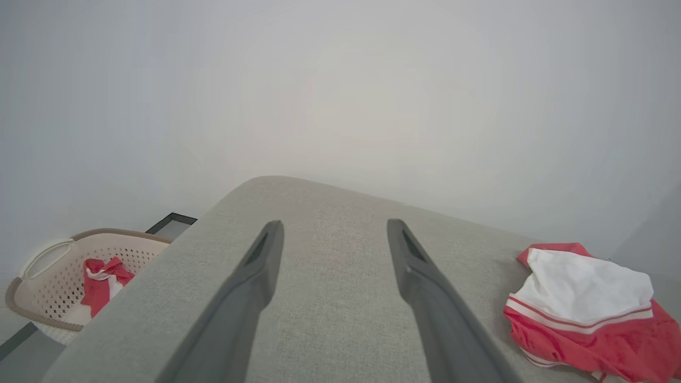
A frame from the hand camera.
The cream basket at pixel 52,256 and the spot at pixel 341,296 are 23.7 inches apart.
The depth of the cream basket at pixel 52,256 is 19.2 inches.
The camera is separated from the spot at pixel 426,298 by 2.7 inches.
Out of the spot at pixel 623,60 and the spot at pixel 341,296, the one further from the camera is the spot at pixel 623,60.
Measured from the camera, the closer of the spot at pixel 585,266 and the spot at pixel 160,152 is the spot at pixel 585,266.
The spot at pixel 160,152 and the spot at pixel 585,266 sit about 36.7 inches from each other.
